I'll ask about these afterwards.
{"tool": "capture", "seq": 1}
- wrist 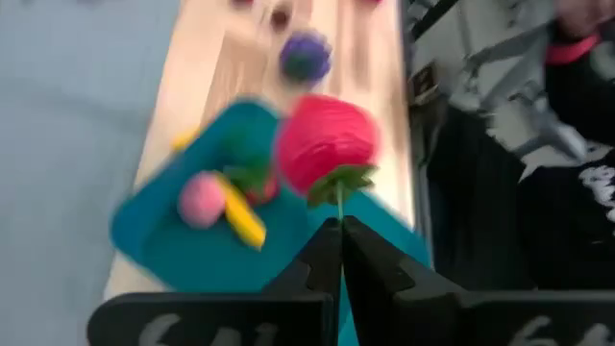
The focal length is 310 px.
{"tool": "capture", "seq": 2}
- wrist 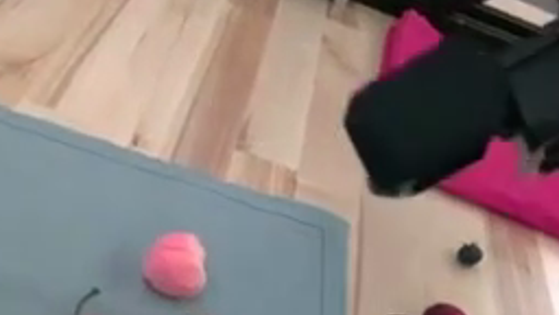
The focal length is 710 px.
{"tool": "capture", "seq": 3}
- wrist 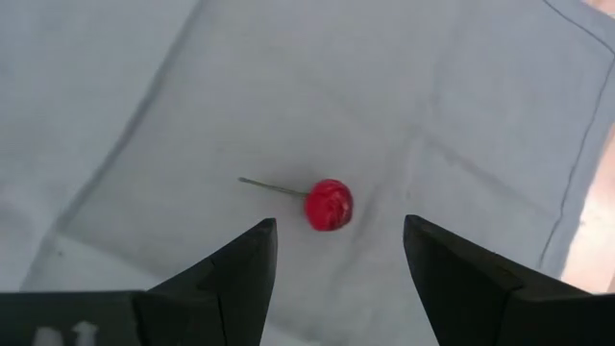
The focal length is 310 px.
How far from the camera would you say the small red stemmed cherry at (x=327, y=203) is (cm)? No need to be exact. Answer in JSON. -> {"result_cm": 14}
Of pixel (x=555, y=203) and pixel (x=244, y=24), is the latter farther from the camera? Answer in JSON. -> {"result": false}
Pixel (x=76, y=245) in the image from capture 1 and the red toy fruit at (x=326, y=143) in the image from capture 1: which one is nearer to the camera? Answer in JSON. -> {"result": "red toy fruit at (x=326, y=143) in the image from capture 1"}
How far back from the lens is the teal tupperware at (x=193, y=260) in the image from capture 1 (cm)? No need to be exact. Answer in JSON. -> {"result_cm": 22}
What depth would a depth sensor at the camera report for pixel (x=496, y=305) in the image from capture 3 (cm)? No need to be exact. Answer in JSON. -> {"result_cm": 6}
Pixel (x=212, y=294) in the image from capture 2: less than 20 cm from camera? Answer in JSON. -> {"result": false}
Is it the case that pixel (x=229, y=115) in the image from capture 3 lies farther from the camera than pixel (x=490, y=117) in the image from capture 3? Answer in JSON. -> {"result": false}
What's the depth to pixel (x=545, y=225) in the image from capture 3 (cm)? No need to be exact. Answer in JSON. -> {"result_cm": 17}
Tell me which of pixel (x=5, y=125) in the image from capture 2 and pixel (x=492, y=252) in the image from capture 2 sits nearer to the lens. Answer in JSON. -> {"result": "pixel (x=5, y=125) in the image from capture 2"}
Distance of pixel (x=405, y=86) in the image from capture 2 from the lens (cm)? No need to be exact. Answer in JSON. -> {"result_cm": 18}
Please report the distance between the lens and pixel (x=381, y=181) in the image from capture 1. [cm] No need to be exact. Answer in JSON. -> {"result_cm": 34}
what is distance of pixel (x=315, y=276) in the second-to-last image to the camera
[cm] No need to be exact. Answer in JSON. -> {"result_cm": 40}
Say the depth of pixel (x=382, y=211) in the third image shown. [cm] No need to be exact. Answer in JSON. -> {"result_cm": 15}
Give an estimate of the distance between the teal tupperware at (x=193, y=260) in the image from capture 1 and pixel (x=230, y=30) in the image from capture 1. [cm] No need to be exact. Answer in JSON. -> {"result_cm": 22}
